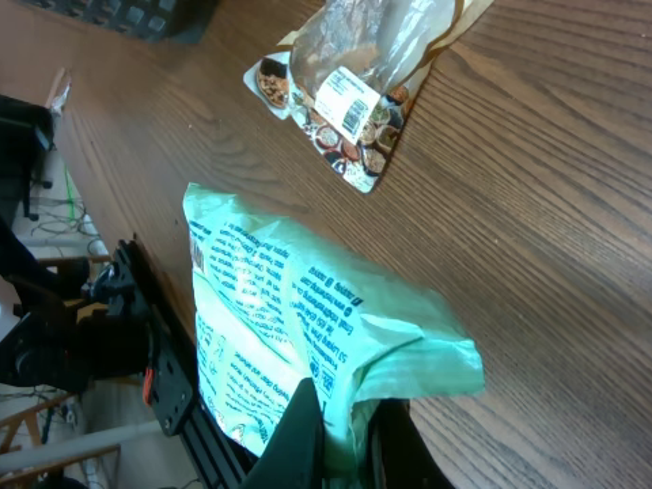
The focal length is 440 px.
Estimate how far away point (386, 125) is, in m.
0.306
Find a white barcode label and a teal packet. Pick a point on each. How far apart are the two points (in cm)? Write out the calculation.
White barcode label: pixel (345, 101), depth ≈ 31.1 cm
Teal packet: pixel (309, 313), depth ≈ 9.2 cm
Gap across the image ≈ 11.5 cm
Depth gap = 31.1 - 9.2 = 21.9 cm
Total distance = √(gap across the image² + depth gap²) = √(11.5² + 21.9²) = 24.7 cm
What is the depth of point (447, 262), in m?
0.285
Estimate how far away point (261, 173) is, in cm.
41.5
